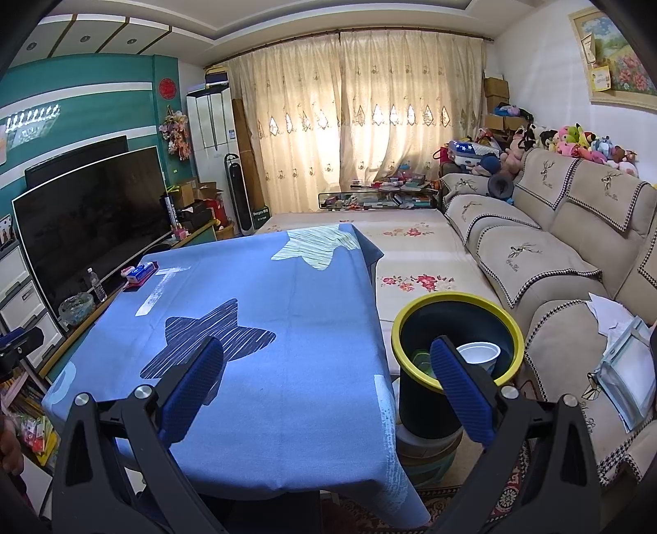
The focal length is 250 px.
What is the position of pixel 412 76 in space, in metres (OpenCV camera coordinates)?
(0.954, -2.126, 2.077)

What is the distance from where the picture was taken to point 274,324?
0.375 m

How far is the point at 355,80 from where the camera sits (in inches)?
88.30

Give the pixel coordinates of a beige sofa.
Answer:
(554,255)

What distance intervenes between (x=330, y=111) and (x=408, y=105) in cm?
90.0

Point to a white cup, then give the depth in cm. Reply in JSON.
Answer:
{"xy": [478, 354], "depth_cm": 39.2}

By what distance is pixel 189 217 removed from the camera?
2038 mm

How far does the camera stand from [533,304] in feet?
2.397

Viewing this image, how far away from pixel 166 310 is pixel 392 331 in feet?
1.405

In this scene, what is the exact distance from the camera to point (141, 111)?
1618 mm

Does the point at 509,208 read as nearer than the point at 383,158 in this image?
Yes

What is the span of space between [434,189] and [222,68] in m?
2.719

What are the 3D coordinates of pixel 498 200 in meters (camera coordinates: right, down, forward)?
(1.375, -0.546, 1.621)

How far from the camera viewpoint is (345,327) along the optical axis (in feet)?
1.170

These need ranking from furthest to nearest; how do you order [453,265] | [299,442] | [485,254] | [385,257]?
[385,257] → [453,265] → [485,254] → [299,442]

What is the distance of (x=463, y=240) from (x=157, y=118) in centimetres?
304.0

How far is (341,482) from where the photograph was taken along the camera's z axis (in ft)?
0.550

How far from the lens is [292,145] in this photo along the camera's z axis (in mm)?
2748

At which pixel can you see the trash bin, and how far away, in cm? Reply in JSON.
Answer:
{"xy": [452, 300], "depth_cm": 45.0}

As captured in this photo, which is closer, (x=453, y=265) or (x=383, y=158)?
(x=453, y=265)
